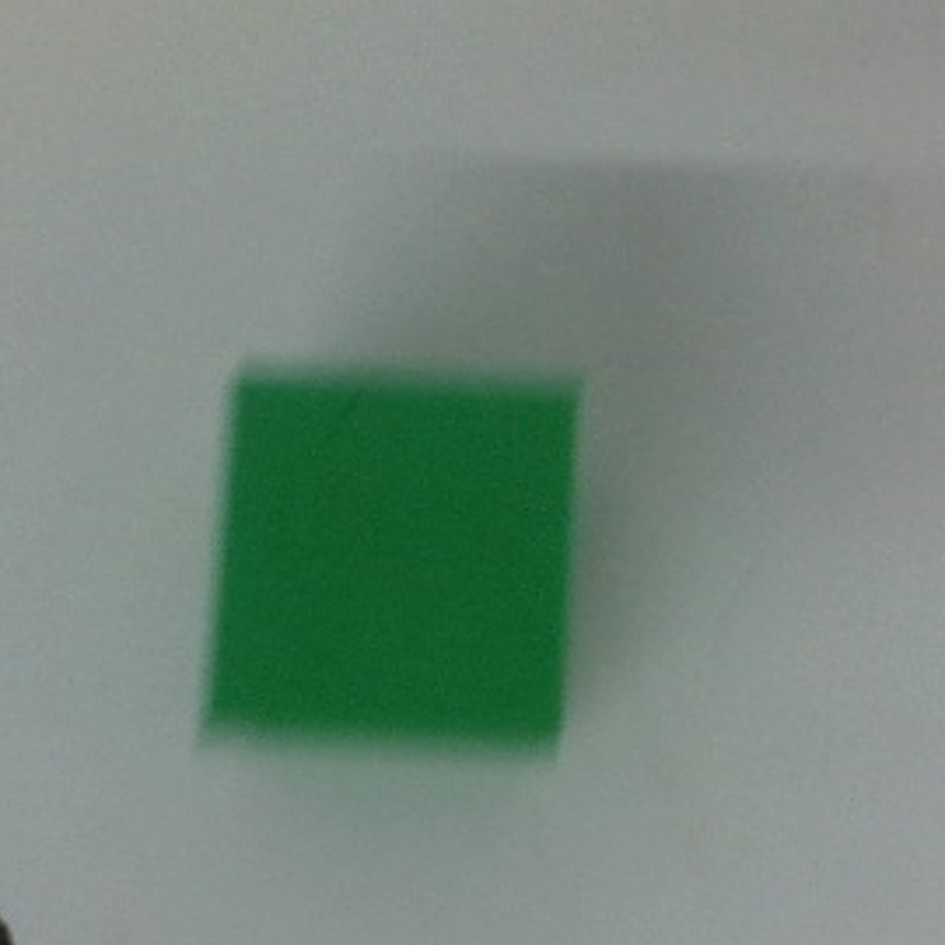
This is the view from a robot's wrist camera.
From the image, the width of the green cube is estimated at 0.046 meters.
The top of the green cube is 0.053 meters above the work surface.
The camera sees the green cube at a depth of 0.211 meters.
